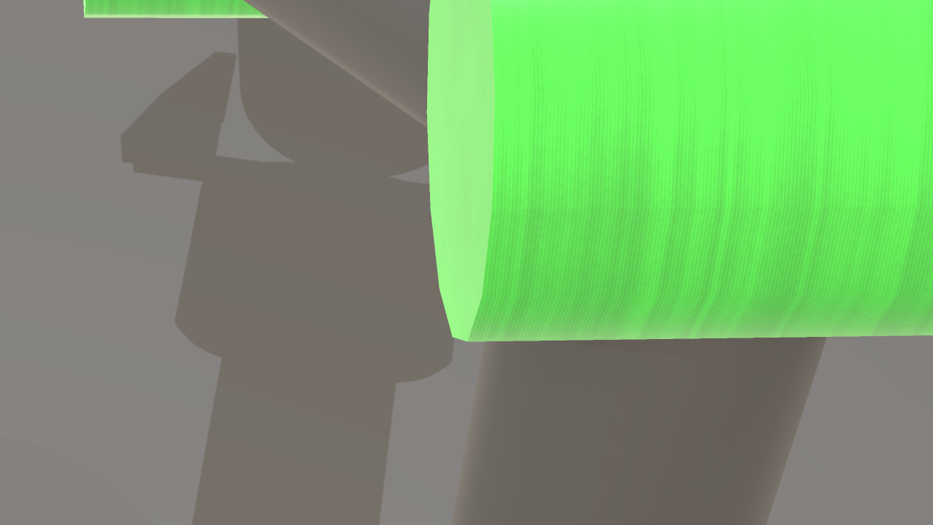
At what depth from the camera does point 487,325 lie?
417 millimetres

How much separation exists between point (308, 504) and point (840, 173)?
516mm

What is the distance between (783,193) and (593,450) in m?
0.07

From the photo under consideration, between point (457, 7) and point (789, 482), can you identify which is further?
point (789, 482)

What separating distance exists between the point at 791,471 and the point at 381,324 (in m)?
0.14

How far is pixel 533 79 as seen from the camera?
1.298 ft

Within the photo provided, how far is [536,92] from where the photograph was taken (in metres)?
0.40

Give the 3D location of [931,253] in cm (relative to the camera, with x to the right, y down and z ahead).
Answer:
(6.5, -0.1, 41.3)

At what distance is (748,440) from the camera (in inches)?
18.13

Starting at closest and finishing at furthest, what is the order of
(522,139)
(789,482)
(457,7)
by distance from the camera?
(522,139) < (457,7) < (789,482)

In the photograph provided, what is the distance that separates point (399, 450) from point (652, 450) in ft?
1.53

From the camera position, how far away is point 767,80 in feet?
1.31

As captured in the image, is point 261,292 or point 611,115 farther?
point 261,292

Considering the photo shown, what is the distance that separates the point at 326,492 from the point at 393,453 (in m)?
0.03

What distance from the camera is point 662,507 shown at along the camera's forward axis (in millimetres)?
469

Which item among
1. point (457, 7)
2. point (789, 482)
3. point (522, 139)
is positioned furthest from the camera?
point (789, 482)

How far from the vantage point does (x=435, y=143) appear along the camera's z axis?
454 mm

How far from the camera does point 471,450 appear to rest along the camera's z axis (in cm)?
49.8

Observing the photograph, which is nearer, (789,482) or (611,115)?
(611,115)

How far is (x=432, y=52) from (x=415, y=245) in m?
0.51

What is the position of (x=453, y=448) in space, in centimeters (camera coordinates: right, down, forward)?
(-0.4, 5.8, 92.1)

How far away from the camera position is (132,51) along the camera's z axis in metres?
1.01

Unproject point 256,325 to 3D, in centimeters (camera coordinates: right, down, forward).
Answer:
(-6.7, 2.0, 94.3)
